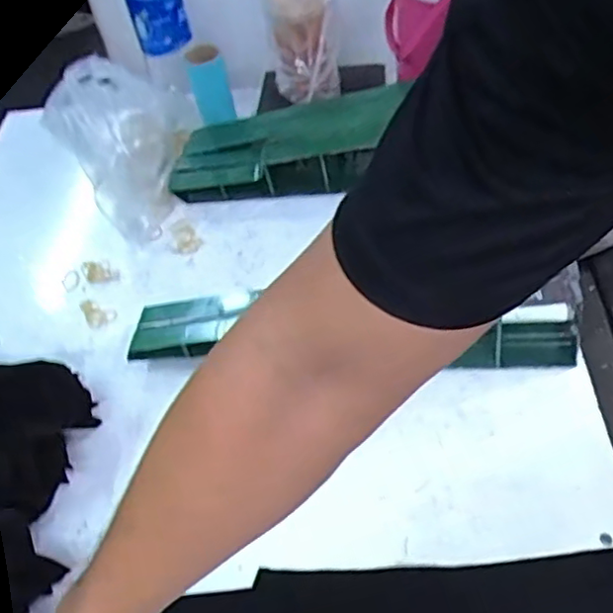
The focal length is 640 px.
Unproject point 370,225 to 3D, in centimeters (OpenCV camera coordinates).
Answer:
(2.5, -3.1, 24.8)

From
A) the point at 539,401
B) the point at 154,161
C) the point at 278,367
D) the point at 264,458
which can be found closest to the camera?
the point at 278,367

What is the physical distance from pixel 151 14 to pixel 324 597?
0.772 metres

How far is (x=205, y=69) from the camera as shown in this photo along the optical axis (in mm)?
991

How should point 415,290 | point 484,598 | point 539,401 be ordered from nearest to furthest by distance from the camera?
point 415,290 → point 484,598 → point 539,401

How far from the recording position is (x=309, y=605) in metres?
0.558

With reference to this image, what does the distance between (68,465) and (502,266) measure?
541mm

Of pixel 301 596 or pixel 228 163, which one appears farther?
pixel 228 163

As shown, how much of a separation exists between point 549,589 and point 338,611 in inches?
7.05

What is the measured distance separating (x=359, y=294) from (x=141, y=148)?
64.8 cm

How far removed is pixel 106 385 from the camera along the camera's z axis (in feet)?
2.403

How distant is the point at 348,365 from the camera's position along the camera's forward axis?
0.289 meters

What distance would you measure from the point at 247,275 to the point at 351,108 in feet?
0.875

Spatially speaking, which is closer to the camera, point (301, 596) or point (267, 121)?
point (301, 596)

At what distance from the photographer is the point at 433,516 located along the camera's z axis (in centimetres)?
59.5

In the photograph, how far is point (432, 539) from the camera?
0.581 m

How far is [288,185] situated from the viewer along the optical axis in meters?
0.917

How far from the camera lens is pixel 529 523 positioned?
1.901 ft

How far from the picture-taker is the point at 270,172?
2.862ft

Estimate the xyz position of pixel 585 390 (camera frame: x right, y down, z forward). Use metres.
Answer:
(0.280, 0.084, 0.644)

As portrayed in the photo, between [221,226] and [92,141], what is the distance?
19.9 centimetres

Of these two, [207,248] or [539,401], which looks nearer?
[539,401]

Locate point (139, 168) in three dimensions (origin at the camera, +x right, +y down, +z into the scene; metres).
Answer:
(-0.221, -0.183, 0.854)
